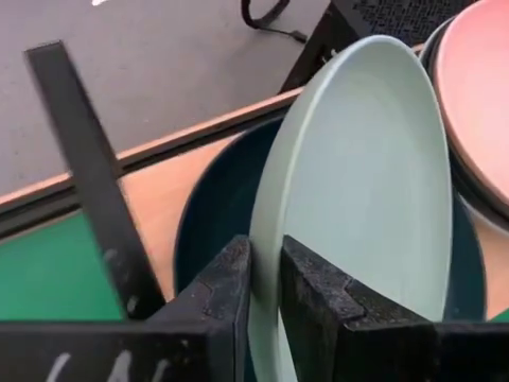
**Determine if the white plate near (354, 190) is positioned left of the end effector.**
no

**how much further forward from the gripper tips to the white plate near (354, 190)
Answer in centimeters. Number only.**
6.4

